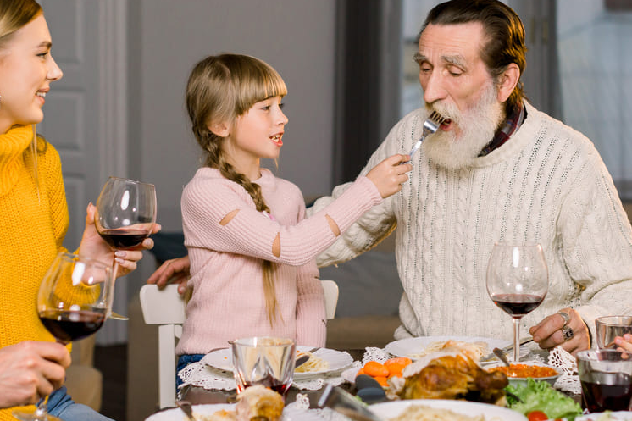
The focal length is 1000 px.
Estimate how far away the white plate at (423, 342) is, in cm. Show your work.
Edge pixels: (384, 349), (511, 340)
Physical size ≈ 22.2 cm
Size in the image = √((511 − 384)² + (349 − 340)²) = 127 px
Distance from the camera = focal length × physical size ÷ size in the image = 1000 × 22.2 ÷ 127 = 174.8 cm
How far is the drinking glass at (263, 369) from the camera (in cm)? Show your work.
Edge pixels: (233, 366), (295, 366)
Physical size ≈ 8.5 cm
Size in the image = 295 − 233 = 62 px
Distance from the camera = focal length × physical size ÷ size in the image = 1000 × 8.5 ÷ 62 = 137.1 cm
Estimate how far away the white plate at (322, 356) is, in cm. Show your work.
Edge pixels: (201, 360), (352, 362)
Physical size ≈ 25.0 cm
Size in the image = √((352 − 201)² + (362 − 360)²) = 151 px
Distance from the camera = focal length × physical size ÷ size in the image = 1000 × 25.0 ÷ 151 = 165.6 cm
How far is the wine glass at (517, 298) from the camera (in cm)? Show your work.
Edge pixels: (521, 242), (515, 361)
Physical size ≈ 18.1 cm
Size in the image = √((521 − 515)² + (361 − 242)²) = 119 px
Distance from the camera = focal length × physical size ÷ size in the image = 1000 × 18.1 ÷ 119 = 152.1 cm
